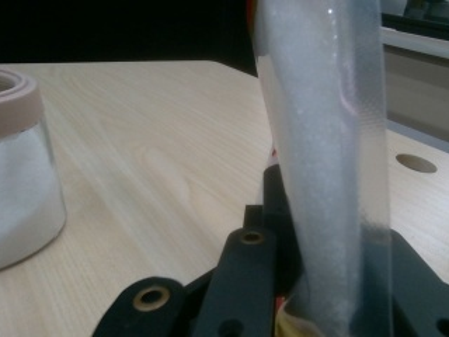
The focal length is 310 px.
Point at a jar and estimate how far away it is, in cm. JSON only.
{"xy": [3, 174], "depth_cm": 14.7}
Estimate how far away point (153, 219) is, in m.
0.22
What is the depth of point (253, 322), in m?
0.05
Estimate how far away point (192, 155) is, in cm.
31.5
